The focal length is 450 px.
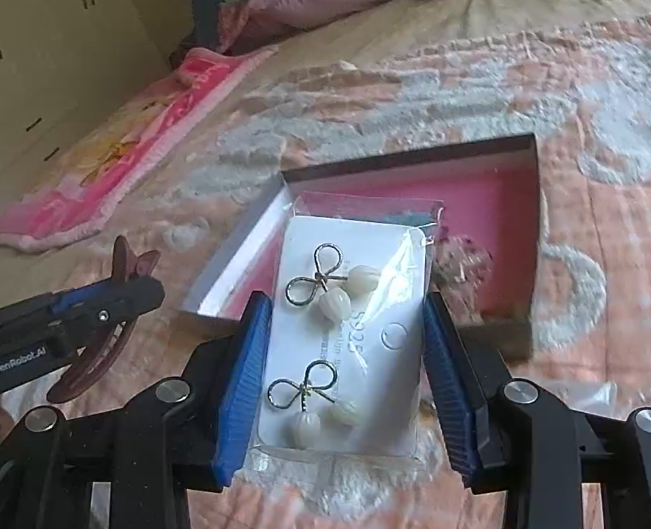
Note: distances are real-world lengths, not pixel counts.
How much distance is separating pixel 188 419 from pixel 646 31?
76.4cm

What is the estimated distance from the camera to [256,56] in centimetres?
126.4

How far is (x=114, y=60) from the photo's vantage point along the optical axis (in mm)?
2487

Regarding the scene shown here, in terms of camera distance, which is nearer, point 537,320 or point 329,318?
point 329,318

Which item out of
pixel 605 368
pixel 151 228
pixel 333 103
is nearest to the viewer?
pixel 605 368

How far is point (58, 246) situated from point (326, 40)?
2.904 feet

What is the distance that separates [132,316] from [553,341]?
0.26 meters

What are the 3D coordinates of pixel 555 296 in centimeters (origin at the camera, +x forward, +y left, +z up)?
(29.7, -16.4, -2.8)

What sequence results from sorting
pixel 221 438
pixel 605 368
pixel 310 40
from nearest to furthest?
1. pixel 221 438
2. pixel 605 368
3. pixel 310 40

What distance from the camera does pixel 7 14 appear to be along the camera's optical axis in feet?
5.84

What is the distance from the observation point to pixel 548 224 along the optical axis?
0.34 meters

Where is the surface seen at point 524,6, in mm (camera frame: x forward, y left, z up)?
(781, -428, 537)

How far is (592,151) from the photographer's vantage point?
0.38m

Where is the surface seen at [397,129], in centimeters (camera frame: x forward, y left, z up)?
(57.6, -9.6, 17.9)

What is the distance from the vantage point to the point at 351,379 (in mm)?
114

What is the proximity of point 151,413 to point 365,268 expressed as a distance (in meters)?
0.07

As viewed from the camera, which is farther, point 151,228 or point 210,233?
point 151,228

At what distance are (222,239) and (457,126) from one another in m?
0.32

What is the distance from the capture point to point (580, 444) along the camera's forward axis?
0.07 meters

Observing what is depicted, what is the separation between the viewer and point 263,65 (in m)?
1.21

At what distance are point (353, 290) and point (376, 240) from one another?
0.01 metres

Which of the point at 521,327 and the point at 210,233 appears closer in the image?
the point at 521,327

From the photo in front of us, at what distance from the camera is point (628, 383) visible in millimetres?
227
